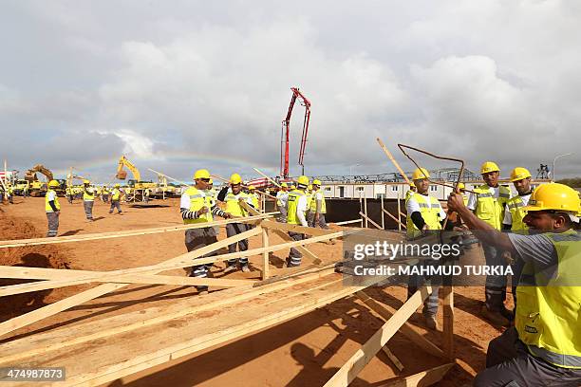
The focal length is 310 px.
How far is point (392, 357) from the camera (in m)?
3.587
